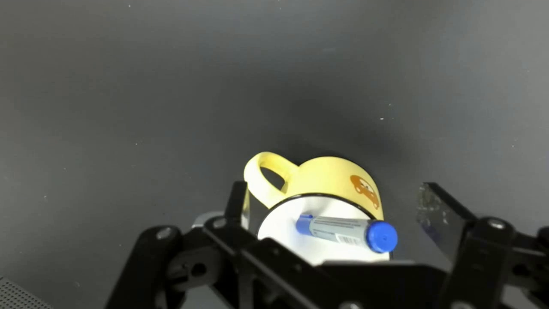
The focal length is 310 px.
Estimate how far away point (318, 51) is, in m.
0.26
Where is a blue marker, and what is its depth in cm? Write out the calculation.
Pixel: (370, 234)
Edge pixels: (344, 243), (350, 218)
Size in pixels = sqrt((350 - 344)**2 + (243 - 218)**2) = 26 px
True size ~ 1.6 cm
Depth = focal length * true size / size in pixels = 310 * 1.6 / 26 = 19.1 cm
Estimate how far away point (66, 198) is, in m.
0.39
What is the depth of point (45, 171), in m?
0.38
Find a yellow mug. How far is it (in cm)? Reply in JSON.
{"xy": [328, 176], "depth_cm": 23.3}
